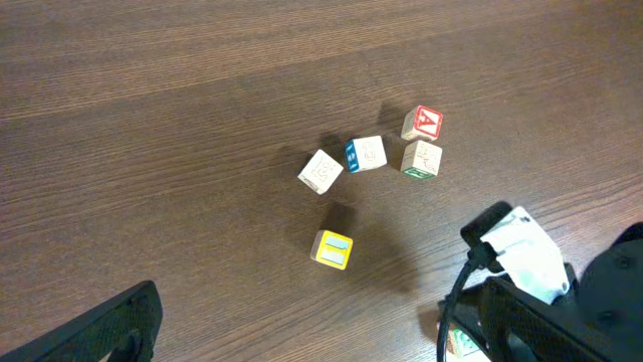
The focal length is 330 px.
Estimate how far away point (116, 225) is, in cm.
29.6
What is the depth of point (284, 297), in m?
0.319
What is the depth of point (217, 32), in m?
0.348
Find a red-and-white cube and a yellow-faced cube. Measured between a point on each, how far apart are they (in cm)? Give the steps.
Red-and-white cube: at (423, 122), depth ≈ 34.9 cm
Yellow-faced cube: at (333, 248), depth ≈ 30.6 cm
Gap across the image ≈ 16.0 cm
Depth gap = 34.9 − 30.6 = 4.3 cm
Straight-line distance = √(gap across the image² + depth gap²) = √(16.0² + 4.3²) = 16.6 cm
